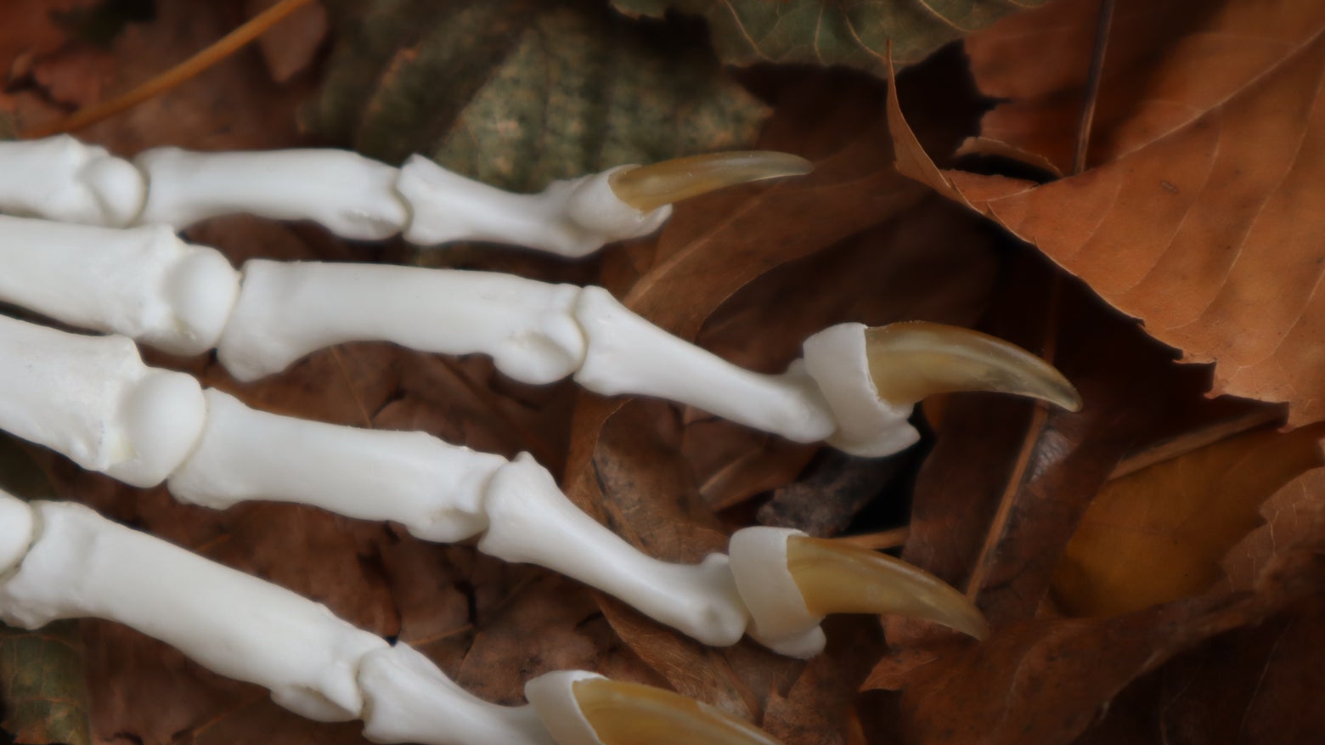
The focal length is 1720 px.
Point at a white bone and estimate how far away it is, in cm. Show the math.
Pixel: (401, 315)
Opposite edges: (233, 312), (575, 322)
Apparent span = √((575 − 233)² + (322 − 312)²) = 342 px
Real span ≈ 3.2 cm
Depth = focal length × real span ÷ apparent span = 1720 × 3.2 ÷ 342 = 16.1 cm
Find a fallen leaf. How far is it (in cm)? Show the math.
Pixel: (1178, 522)
Opposite edges: (1057, 602), (1324, 428)
Apparent span = √((1324 − 1057)² + (602 − 428)²) = 319 px
Real span ≈ 3.0 cm
Depth = focal length × real span ÷ apparent span = 1720 × 3.0 ÷ 319 = 16.2 cm
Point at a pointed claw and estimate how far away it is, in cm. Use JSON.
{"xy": [677, 727], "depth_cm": 14.7}
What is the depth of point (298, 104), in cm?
19.5
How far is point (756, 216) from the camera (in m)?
0.172
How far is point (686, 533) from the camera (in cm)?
16.8
